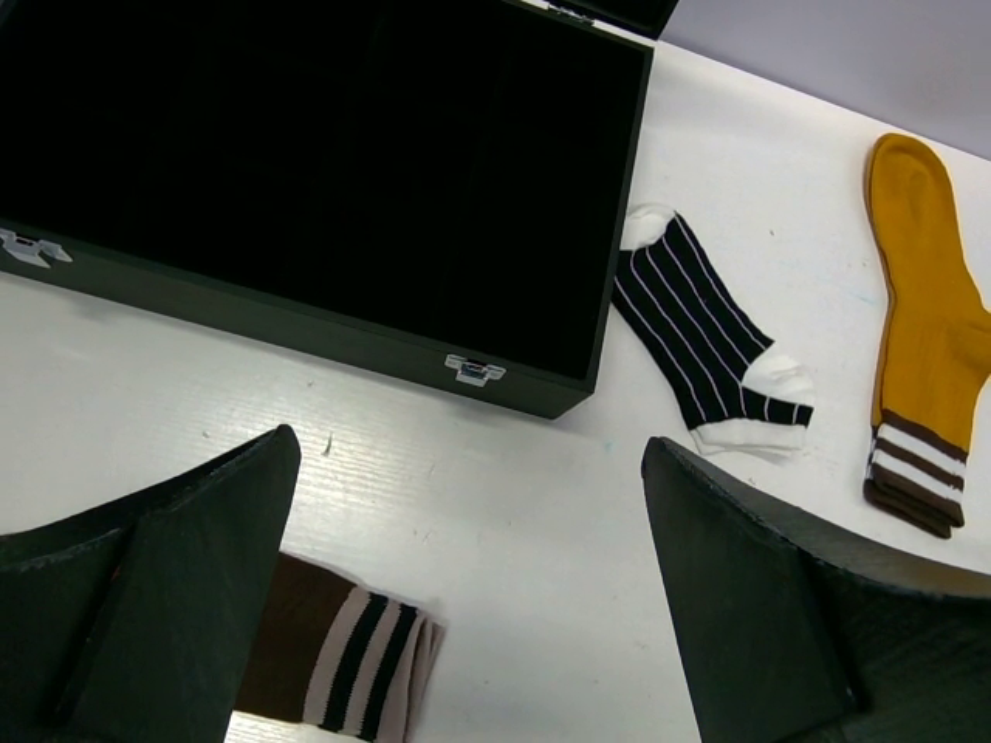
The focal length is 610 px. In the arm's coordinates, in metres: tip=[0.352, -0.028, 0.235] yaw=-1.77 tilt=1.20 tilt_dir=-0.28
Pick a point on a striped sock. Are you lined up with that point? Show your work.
Striped sock: at (745, 395)
Where the gripper would land if it went straight down: (402, 519)
Offset right in the picture ≈ 0.227 m
Offset up in the picture ≈ 0.088 m
Picture right, in the arm's axes = (cos(yaw), sin(yaw)) = (cos(-1.77), sin(-1.77)) = (-0.198, -0.980)
Picture up, in the arm's axes = (-sin(yaw), cos(yaw)) = (0.980, -0.198)
Move = offset right × picture right + offset up × picture up = 0.227 × (-0.198, -0.980) + 0.088 × (0.980, -0.198) = (0.041, -0.240) m
Goal = tip + move = (0.352, -0.028) + (0.041, -0.240) = (0.393, -0.268) m
Distance to move = √(0.041² + (-0.240)²) = 0.243 m
Lined up (within 0.02 m)? 0.243 ≥ 0.02, so no
